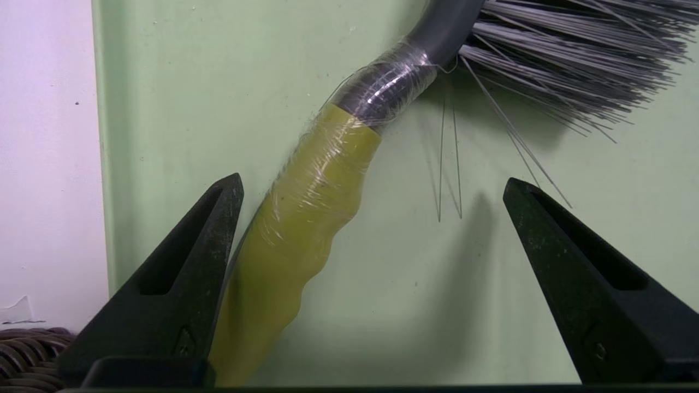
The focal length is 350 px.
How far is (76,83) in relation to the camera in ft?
0.459

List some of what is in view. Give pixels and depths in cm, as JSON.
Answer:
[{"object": "green handle", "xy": [306, 218], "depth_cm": 11.1}]

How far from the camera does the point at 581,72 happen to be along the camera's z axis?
107 millimetres

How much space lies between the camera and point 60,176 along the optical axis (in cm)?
14.3

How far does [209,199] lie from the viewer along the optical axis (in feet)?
0.337

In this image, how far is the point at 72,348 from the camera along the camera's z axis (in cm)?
6.2

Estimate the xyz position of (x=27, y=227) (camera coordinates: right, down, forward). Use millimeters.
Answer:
(-134, 12, 145)

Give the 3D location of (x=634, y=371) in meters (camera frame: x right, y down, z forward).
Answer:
(0.055, 0.033, 0.067)

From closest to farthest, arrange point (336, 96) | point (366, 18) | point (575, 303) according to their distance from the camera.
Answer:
point (575, 303)
point (336, 96)
point (366, 18)

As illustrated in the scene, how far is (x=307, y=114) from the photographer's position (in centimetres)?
13.8

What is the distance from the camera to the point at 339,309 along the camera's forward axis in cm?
14.4

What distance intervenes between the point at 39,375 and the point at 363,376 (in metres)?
0.111

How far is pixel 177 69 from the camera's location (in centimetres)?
13.8

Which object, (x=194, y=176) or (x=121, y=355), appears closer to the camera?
(x=121, y=355)

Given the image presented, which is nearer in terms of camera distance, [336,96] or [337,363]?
[336,96]

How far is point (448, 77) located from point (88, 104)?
0.144 metres

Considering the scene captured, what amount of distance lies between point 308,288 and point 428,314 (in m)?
0.050

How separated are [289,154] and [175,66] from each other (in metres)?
0.057
